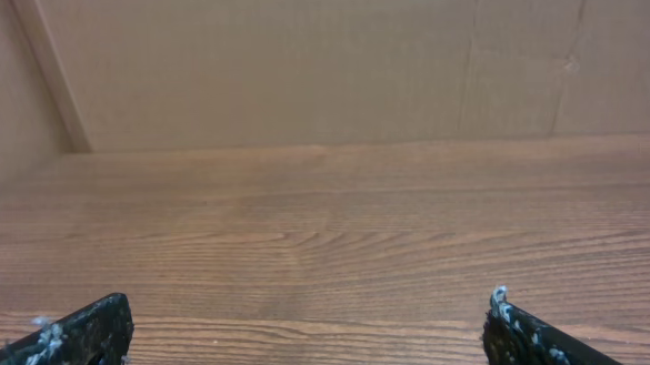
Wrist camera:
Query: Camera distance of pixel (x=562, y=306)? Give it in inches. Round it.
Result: 12 inches
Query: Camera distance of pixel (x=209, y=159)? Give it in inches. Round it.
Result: 24 inches
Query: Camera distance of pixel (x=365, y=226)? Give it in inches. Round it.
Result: 16 inches
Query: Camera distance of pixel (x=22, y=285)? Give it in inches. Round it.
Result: 14 inches
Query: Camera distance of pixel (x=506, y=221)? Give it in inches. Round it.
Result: 16 inches
